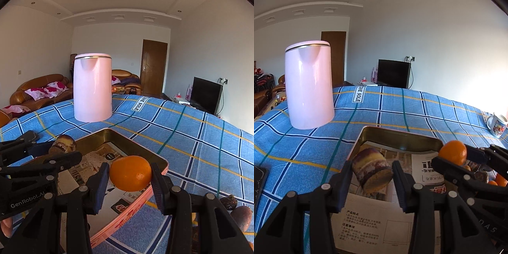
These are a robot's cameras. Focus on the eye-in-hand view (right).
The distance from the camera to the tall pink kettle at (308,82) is 21.5 cm.
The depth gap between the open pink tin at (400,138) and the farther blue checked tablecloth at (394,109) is 16.9 cm.
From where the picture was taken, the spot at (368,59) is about 256.1 cm away.
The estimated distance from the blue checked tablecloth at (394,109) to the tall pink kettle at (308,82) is 27.0 cm.
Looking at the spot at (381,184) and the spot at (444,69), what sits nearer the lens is the spot at (381,184).
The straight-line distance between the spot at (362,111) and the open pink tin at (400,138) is 18.4 cm.
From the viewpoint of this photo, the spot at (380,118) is 34.0 cm away.
